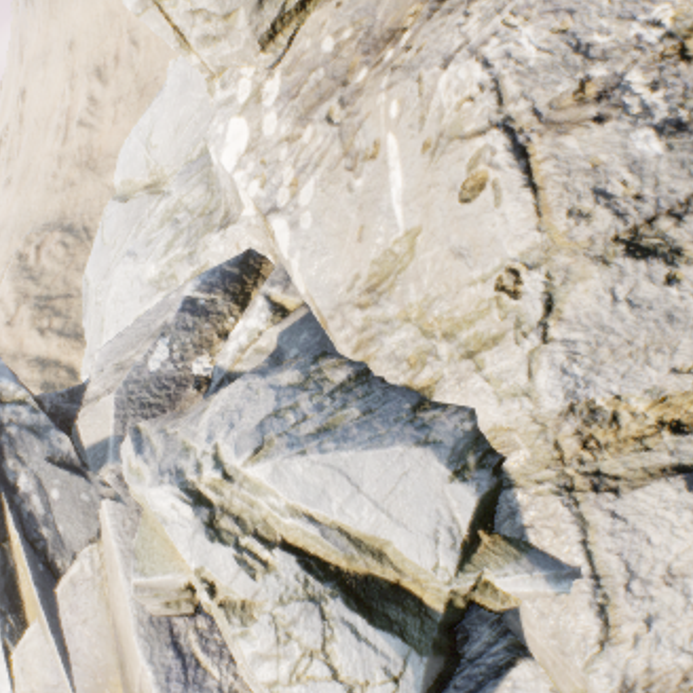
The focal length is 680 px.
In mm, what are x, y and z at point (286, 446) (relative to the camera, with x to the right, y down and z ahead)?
(-891, 1428, 9443)

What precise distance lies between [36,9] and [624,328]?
5541 centimetres

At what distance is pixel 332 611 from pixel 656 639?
361 cm

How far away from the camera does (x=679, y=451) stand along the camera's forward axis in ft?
27.7

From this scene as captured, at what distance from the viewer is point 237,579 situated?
9159 millimetres

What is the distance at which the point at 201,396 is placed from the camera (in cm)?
1204

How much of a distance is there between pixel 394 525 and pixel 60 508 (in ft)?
23.3

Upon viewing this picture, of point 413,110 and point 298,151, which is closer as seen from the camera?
point 413,110

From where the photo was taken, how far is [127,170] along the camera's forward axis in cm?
2184

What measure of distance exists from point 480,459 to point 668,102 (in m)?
4.84

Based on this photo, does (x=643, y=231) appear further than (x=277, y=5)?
No

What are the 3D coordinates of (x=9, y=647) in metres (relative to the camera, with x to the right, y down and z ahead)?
(-6.65, 5.97, 12.03)

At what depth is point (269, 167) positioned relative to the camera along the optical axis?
41.0 ft

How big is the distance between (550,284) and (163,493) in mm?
5971

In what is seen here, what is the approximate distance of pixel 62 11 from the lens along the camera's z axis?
45.6 meters

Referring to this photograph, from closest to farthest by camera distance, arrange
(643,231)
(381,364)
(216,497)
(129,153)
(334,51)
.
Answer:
(643,231)
(216,497)
(381,364)
(334,51)
(129,153)

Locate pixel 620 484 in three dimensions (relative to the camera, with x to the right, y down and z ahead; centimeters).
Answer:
(306, 164, 845)

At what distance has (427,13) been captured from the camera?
11.3m

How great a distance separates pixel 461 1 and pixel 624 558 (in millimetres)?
8106

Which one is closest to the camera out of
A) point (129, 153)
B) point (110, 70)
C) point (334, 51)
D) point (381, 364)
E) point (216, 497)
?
point (216, 497)

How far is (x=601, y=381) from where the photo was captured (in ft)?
28.5

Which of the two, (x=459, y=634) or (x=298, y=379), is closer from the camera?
(x=459, y=634)

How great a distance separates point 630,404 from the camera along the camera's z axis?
28.4ft
